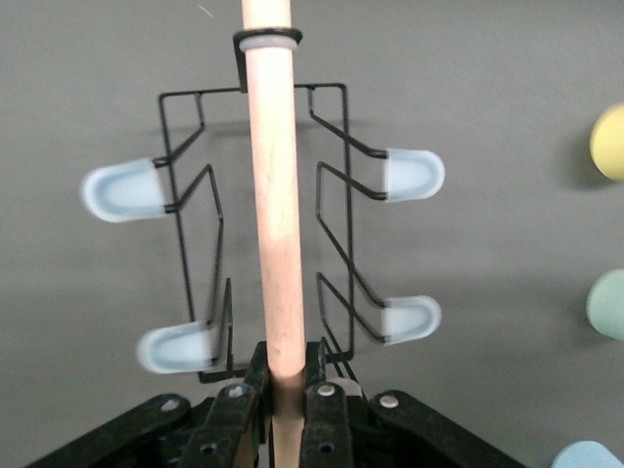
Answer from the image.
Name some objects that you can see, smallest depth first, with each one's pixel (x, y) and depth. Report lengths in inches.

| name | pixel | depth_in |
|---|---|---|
| light blue round object | [131, 190] | 5.0 |
| light blue round object | [409, 175] | 5.6 |
| black wire rack | [339, 358] | 14.5 |

